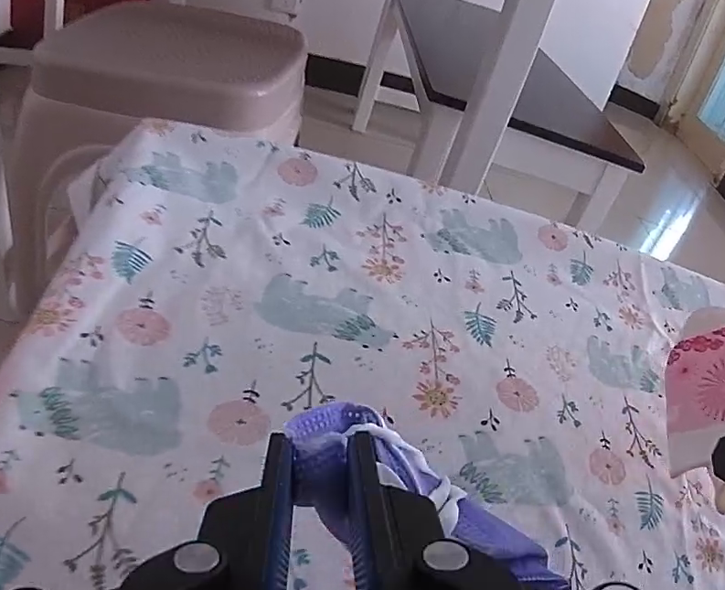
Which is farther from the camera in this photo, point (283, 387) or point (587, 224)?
point (587, 224)

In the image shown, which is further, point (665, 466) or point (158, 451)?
point (665, 466)

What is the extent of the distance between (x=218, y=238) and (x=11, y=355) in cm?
12.7

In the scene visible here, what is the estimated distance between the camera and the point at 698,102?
277.7cm

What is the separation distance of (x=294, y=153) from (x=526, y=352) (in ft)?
0.60

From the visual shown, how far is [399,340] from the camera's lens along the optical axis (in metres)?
0.27

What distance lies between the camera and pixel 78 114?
0.47 metres

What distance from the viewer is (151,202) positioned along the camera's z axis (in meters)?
0.28

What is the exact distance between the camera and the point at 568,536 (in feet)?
0.69

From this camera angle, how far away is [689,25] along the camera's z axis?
8.565 feet

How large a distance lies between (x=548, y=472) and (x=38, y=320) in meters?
0.23

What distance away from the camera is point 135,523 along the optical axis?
16.5 cm

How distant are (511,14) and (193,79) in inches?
12.74

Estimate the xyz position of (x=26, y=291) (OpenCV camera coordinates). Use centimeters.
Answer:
(-42.3, -0.7, 62.5)

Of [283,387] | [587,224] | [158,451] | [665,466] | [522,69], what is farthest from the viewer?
[587,224]

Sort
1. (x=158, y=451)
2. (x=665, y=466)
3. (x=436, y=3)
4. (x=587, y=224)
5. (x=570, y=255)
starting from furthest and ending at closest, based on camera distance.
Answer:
1. (x=436, y=3)
2. (x=587, y=224)
3. (x=570, y=255)
4. (x=665, y=466)
5. (x=158, y=451)

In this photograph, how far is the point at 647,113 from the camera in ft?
9.77

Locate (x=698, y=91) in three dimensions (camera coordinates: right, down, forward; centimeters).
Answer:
(201.1, -121.1, 277.1)

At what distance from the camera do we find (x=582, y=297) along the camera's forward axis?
339 mm

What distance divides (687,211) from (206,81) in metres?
2.15

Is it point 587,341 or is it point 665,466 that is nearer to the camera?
point 665,466

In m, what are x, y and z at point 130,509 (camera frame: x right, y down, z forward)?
(-0.077, 0.072, 0.168)

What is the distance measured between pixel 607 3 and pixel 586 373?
5.699ft
